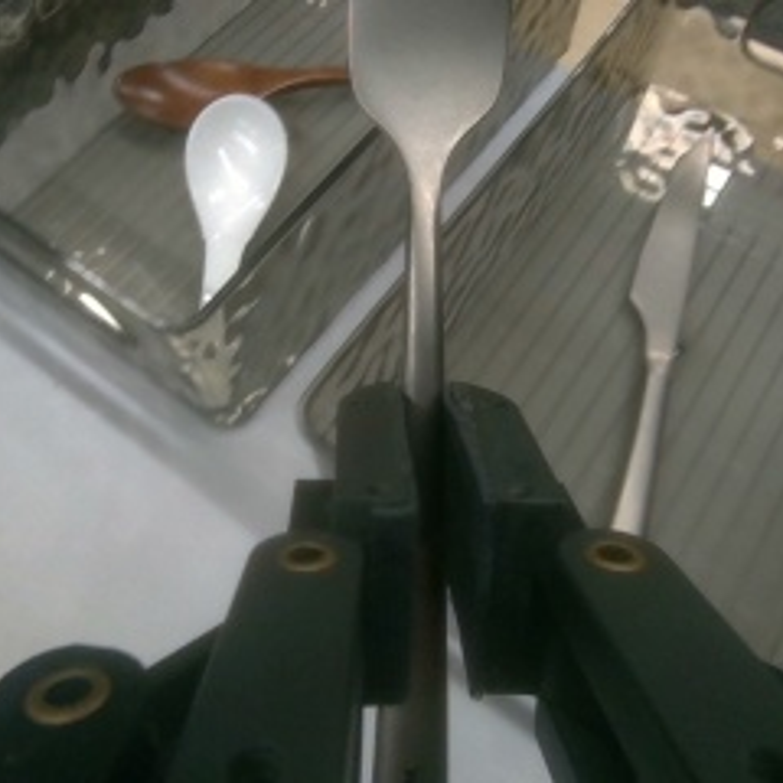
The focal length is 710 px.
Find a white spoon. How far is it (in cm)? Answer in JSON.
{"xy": [236, 138], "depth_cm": 29.7}
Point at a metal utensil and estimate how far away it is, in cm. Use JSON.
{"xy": [667, 252], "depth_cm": 29.0}
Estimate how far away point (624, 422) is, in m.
0.262
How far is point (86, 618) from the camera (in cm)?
23.7
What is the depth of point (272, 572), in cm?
6.5
